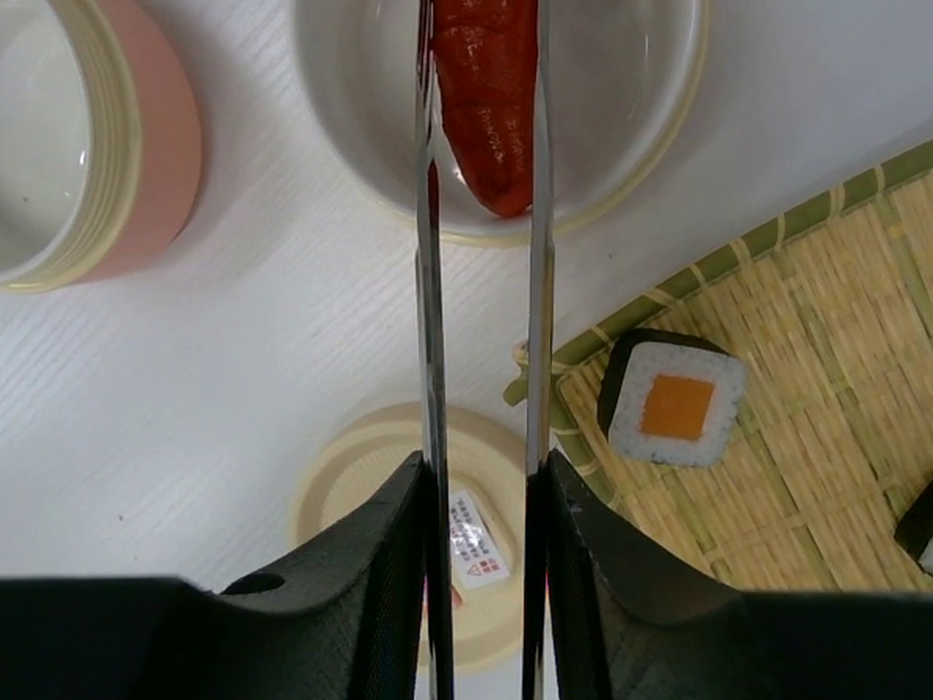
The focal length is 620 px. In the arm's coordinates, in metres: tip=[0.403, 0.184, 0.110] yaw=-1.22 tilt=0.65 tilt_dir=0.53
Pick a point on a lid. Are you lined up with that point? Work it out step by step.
Lid: pixel (353, 481)
Going straight down, the gripper lands at: (518, 388)
Error right in the image ≈ -0.067 m
Error up in the image ≈ -0.043 m
Image right, in the arm's axes = (cos(yaw), sin(yaw)) = (cos(-1.22), sin(-1.22)) = (0.344, -0.939)
Image up, in the arm's axes = (-sin(yaw), cos(yaw)) = (0.939, 0.344)
Move = error right · image right + error up · image up = -0.067 · (0.344, -0.939) + (-0.043) · (0.939, 0.344) = (-0.063, 0.048) m
Target = tip + move = (0.403, 0.184) + (-0.063, 0.048) = (0.340, 0.232) m
Length of the move = √((-0.063)² + 0.048²) = 0.079 m
Lined up (within 0.02 m)? 0.079 ≥ 0.02, so no
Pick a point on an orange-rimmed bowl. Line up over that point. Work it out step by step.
Orange-rimmed bowl: pixel (626, 142)
Going straight down, the gripper lands at: (518, 388)
Error right in the image ≈ 0.034 m
Error up in the image ≈ 0.084 m
Image right, in the arm's axes = (cos(yaw), sin(yaw)) = (cos(-1.22), sin(-1.22)) = (0.344, -0.939)
Image up, in the arm's axes = (-sin(yaw), cos(yaw)) = (0.939, 0.344)
Move = error right · image right + error up · image up = 0.034 · (0.344, -0.939) + 0.084 · (0.939, 0.344) = (0.091, -0.003) m
Target = tip + move = (0.403, 0.184) + (0.091, -0.003) = (0.494, 0.181) m
Length of the move = √(0.091² + (-0.003)²) = 0.091 m
Already lined up (within 0.02 m)? 0.091 ≥ 0.02, so no
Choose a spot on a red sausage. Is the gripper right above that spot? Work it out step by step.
Red sausage: pixel (490, 110)
Going straight down, the gripper lands at: (518, 388)
Error right in the image ≈ -0.002 m
Error up in the image ≈ 0.083 m
Image right, in the arm's axes = (cos(yaw), sin(yaw)) = (cos(-1.22), sin(-1.22)) = (0.344, -0.939)
Image up, in the arm's axes = (-sin(yaw), cos(yaw)) = (0.939, 0.344)
Move = error right · image right + error up · image up = -0.002 · (0.344, -0.939) + 0.083 · (0.939, 0.344) = (0.077, 0.030) m
Target = tip + move = (0.403, 0.184) + (0.077, 0.030) = (0.480, 0.214) m
Length of the move = √(0.077² + 0.030²) = 0.083 m
Lined up (within 0.02 m)? 0.083 ≥ 0.02, so no
